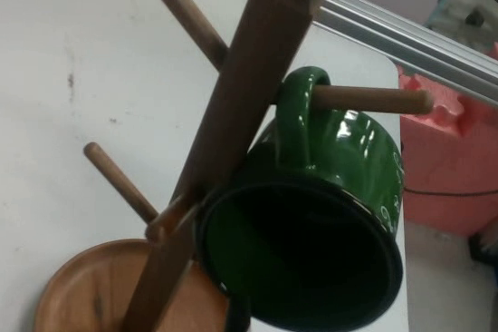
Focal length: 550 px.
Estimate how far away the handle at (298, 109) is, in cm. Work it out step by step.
True span ≈ 4.3 cm
Edges: (284, 167), (309, 67)
Span in the image = √((309 - 284)² + (167 - 67)²) = 103 px
Depth = focal length × true span / span in the image = 550 × 4.3 / 103 = 23.0 cm
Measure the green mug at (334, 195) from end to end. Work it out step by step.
True span ≈ 10.6 cm
Edges: (255, 316), (381, 126)
Span in the image = √((381 - 255)² + (316 - 126)²) = 228 px
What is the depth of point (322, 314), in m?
0.253
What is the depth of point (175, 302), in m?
0.447
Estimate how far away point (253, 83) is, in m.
0.212
